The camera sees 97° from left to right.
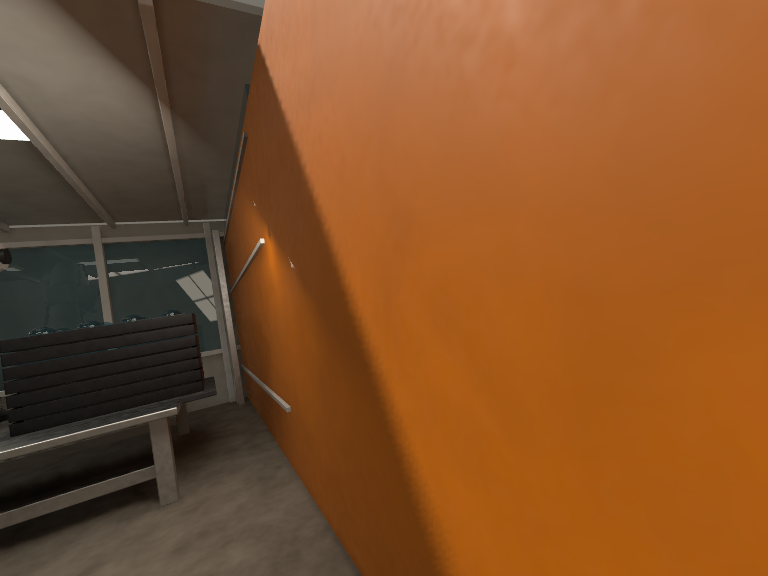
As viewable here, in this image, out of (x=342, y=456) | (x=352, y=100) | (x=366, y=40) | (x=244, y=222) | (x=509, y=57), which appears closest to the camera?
(x=509, y=57)

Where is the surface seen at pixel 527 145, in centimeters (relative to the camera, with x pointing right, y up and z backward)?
(22.7, 22.6, -53.7)

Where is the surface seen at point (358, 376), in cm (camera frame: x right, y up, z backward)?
(-9.7, -33.6, -128.7)

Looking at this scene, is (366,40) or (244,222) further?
(244,222)

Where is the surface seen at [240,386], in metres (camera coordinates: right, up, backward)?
(-2.285, -1.568, -5.400)

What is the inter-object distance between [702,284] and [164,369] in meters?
3.455

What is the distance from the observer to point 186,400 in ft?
9.446

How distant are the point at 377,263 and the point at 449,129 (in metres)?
0.452

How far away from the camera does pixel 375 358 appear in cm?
113.3

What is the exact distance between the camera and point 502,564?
28.18 inches

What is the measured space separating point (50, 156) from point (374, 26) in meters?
3.854

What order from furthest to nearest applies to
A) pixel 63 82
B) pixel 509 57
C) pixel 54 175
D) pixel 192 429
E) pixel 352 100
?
pixel 192 429, pixel 54 175, pixel 63 82, pixel 352 100, pixel 509 57

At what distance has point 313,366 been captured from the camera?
183.5cm

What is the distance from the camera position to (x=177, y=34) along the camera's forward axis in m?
2.219

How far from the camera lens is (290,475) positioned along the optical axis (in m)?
2.689

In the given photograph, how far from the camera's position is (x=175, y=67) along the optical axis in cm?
248.7

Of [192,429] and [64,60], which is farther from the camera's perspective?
[192,429]

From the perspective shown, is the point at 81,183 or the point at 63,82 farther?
the point at 81,183

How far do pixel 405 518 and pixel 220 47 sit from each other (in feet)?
9.860

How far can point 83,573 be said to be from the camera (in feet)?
6.310

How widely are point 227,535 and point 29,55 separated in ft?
10.772

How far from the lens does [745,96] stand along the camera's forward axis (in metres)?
0.326

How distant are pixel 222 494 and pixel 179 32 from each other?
3.248 metres
